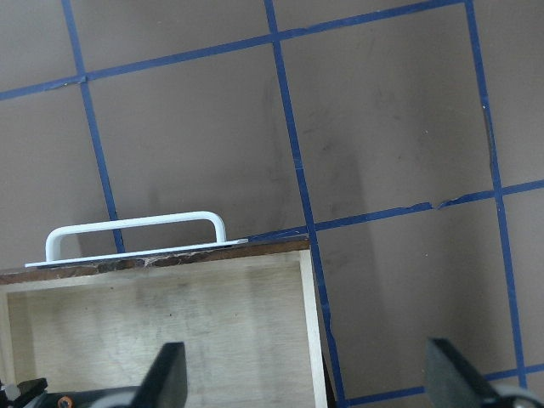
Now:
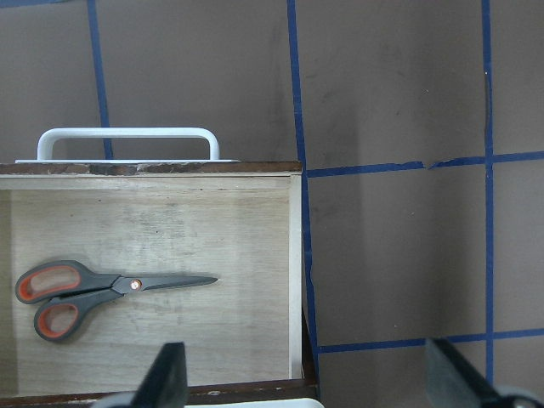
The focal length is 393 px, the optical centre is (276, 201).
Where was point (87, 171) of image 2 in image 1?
[96, 271]
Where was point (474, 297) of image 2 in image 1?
[500, 332]
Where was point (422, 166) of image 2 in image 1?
[430, 206]
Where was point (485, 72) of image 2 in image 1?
[483, 106]
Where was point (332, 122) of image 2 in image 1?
[334, 174]
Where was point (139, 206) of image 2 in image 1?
[151, 289]
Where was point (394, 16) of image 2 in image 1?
[384, 62]
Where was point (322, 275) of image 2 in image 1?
[342, 327]
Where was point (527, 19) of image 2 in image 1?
[519, 49]
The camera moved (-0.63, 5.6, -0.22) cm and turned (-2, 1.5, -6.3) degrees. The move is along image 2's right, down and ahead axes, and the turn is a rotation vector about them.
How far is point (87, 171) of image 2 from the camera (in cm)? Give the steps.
In image 1: (96, 271)
Lens distortion: small
Without the rotation = (96, 271) rotated by (2, -1.5, 6.3) degrees = (78, 237)
Disparity in y = 237 − 171 = 66 px
Pixels from centre = 237 − 201 = 36 px
Depth = (focal length × move down − pixels from centre × move ahead) / disparity = (393 × 5.6 − 36 × (-0.22)) / 66 = (2200.8 − (-7.92)) / 66 = 2208.72 / 66 = 33.5 cm
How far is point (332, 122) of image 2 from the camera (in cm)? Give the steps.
In image 1: (334, 174)
Lens distortion: small
Without the rotation = (334, 174) rotated by (2, -1.5, 6.3) degrees = (327, 166)
Disparity in y = 166 − 122 = 44 px
Pixels from centre = 166 − 201 = -35 px
Depth = (focal length × move down − pixels from centre × move ahead) / disparity = (393 × 5.6 − (-35) × (-0.22)) / 44 = (2200.8 − 7.7) / 44 = 2193.1 / 44 = 49.8 cm
